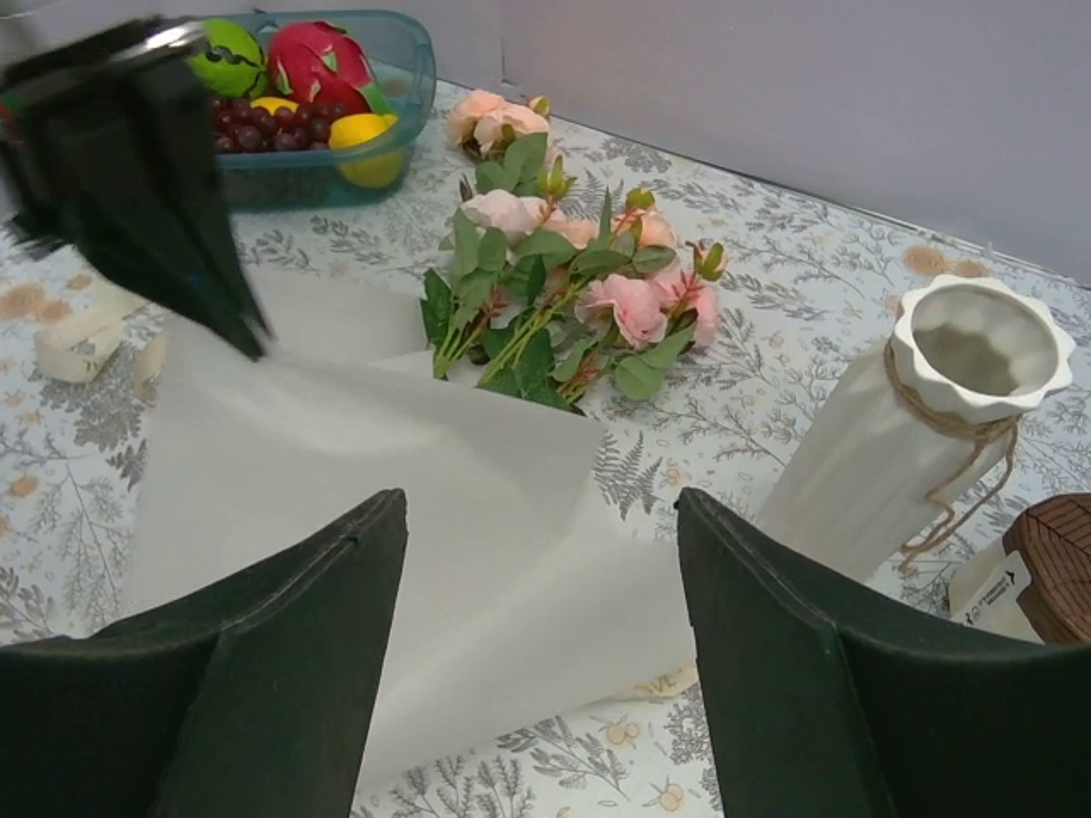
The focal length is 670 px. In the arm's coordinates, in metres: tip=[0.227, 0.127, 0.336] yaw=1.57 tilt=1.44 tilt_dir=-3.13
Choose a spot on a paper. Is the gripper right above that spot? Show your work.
Paper: pixel (294, 460)
Going straight down, the gripper lands at: (568, 720)
Offset right in the picture ≈ -0.126 m
Offset up in the picture ≈ 0.088 m
Picture right, in the arm's axes = (cos(yaw), sin(yaw)) = (cos(1.57), sin(1.57)) = (0.001, 1.000)
Picture up, in the arm's axes = (-sin(yaw), cos(yaw)) = (-1.000, 0.001)
Move = offset right × picture right + offset up × picture up = -0.126 × (0.001, 1.000) + 0.088 × (-1.000, 0.001) = (-0.088, -0.126) m
Target = tip + move = (0.227, 0.127) + (-0.088, -0.126) = (0.139, 0.001) m
Length of the move = √((-0.088)² + (-0.126)²) = 0.154 m
Lined up (within 0.02 m)? 0.154 ≥ 0.02, so no
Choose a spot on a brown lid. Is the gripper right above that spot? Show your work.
Brown lid: pixel (1050, 532)
Going straight down, the gripper lands at: (568, 720)
Offset right in the picture ≈ 0.268 m
Offset up in the picture ≈ 0.079 m
Picture right, in the arm's axes = (cos(yaw), sin(yaw)) = (cos(1.57), sin(1.57)) = (0.001, 1.000)
Picture up, in the arm's axes = (-sin(yaw), cos(yaw)) = (-1.000, 0.001)
Move = offset right × picture right + offset up × picture up = 0.268 × (0.001, 1.000) + 0.079 × (-1.000, 0.001) = (-0.079, 0.268) m
Target = tip + move = (0.227, 0.127) + (-0.079, 0.268) = (0.148, 0.395) m
Length of the move = √((-0.079)² + 0.268²) = 0.279 m
Lined up (within 0.02 m)? 0.279 ≥ 0.02, so no
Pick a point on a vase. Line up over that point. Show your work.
Vase: pixel (923, 413)
Going straight down, the gripper lands at: (568, 720)
Offset right in the picture ≈ 0.157 m
Offset up in the picture ≈ 0.091 m
Picture right, in the arm's axes = (cos(yaw), sin(yaw)) = (cos(1.57), sin(1.57)) = (0.001, 1.000)
Picture up, in the arm's axes = (-sin(yaw), cos(yaw)) = (-1.000, 0.001)
Move = offset right × picture right + offset up × picture up = 0.157 × (0.001, 1.000) + 0.091 × (-1.000, 0.001) = (-0.091, 0.157) m
Target = tip + move = (0.227, 0.127) + (-0.091, 0.157) = (0.136, 0.284) m
Length of the move = √((-0.091)² + 0.157²) = 0.181 m
Lined up before moving (within 0.02 m)? 0.181 ≥ 0.02, so no
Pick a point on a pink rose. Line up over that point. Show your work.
Pink rose: pixel (631, 299)
Going straight down, the gripper lands at: (568, 720)
Offset right in the picture ≈ 0.053 m
Offset up in the picture ≈ 0.285 m
Picture right, in the arm's axes = (cos(yaw), sin(yaw)) = (cos(1.57), sin(1.57)) = (0.001, 1.000)
Picture up, in the arm's axes = (-sin(yaw), cos(yaw)) = (-1.000, 0.001)
Move = offset right × picture right + offset up × picture up = 0.053 × (0.001, 1.000) + 0.285 × (-1.000, 0.001) = (-0.285, 0.053) m
Target = tip + move = (0.227, 0.127) + (-0.285, 0.053) = (-0.058, 0.180) m
Length of the move = √((-0.285)² + 0.053²) = 0.290 m
Lined up before moving (within 0.02 m)? 0.290 ≥ 0.02, so no
